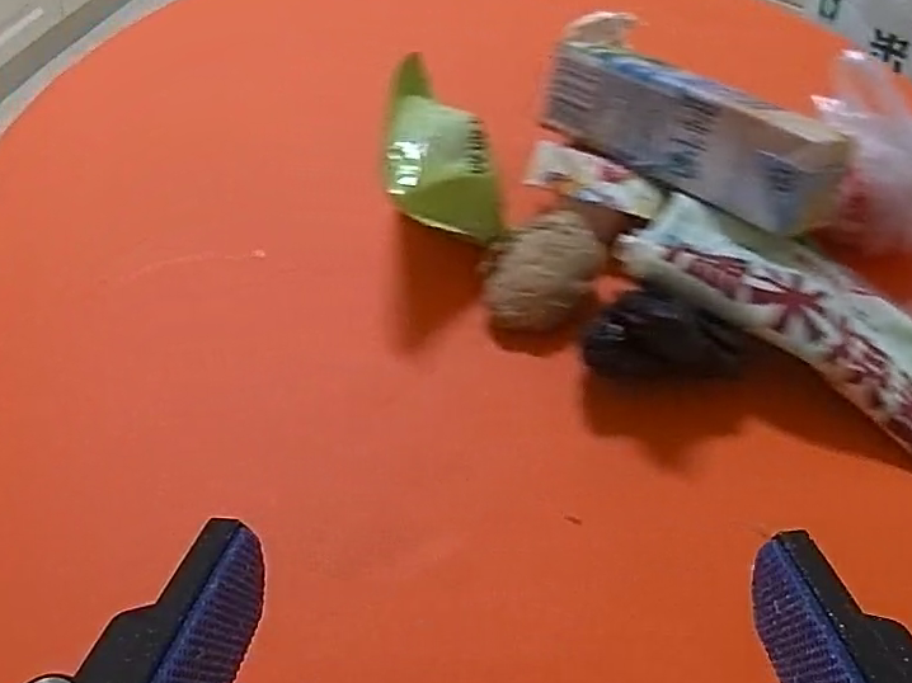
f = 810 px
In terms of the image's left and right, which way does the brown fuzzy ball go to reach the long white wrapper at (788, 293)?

Right

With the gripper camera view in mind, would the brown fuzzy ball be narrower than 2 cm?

Nope

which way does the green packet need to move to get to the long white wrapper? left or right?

Right

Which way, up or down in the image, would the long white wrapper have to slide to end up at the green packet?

Up

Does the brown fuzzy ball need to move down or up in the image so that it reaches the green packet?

Up

